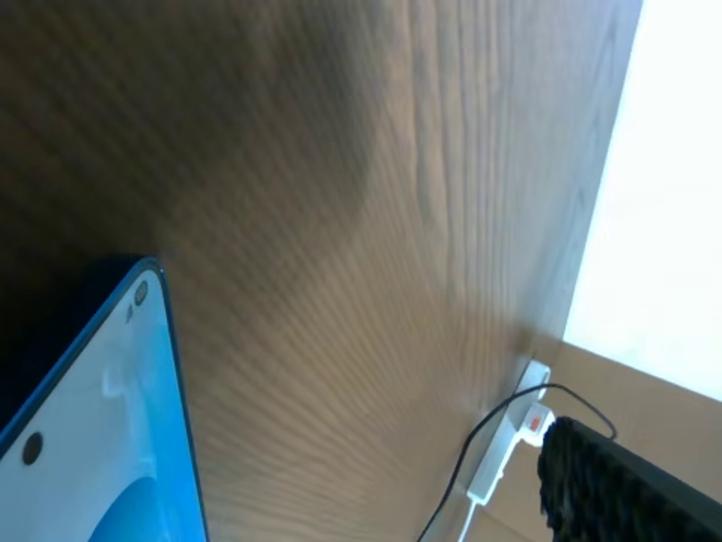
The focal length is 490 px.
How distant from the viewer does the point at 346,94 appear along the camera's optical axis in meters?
0.121

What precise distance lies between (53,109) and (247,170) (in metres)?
0.041

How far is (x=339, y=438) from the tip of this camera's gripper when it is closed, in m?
0.111

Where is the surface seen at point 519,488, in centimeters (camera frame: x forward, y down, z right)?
(99.9, 43.7, 31.7)

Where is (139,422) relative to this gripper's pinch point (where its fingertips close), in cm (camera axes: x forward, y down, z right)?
(-1.1, -0.7, -3.2)

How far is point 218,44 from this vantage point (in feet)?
0.275

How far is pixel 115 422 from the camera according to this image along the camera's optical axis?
7.8 cm

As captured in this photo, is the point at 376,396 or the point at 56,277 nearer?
the point at 56,277

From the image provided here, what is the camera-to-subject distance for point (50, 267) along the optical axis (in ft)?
0.236

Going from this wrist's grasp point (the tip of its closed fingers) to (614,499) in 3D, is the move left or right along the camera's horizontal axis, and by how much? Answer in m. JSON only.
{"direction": "right", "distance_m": 0.046}

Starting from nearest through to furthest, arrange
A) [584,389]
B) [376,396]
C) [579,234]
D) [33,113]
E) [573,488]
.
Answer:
[33,113] < [573,488] < [376,396] < [579,234] < [584,389]

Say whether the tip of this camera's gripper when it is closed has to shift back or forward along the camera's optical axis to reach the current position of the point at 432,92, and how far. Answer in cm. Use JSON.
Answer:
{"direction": "forward", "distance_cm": 6.4}

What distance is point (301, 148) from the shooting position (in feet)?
0.372

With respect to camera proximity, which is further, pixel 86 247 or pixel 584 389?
pixel 584 389

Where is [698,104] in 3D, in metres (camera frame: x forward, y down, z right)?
(0.496, -0.163, 0.329)

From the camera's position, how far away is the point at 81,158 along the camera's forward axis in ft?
0.231

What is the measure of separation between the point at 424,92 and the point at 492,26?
50 mm

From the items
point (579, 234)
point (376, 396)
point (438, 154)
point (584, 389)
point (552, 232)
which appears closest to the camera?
point (438, 154)

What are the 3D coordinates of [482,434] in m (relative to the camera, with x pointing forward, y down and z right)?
(0.569, 0.187, 0.138)

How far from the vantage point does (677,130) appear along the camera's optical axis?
53.2 cm

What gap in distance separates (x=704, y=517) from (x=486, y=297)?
0.899 feet

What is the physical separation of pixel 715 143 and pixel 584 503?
57.5cm

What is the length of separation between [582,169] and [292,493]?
0.431m

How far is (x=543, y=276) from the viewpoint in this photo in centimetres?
52.5

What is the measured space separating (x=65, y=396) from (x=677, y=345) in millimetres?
1047

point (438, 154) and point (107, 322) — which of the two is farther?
point (438, 154)

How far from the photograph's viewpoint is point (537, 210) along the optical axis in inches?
14.72
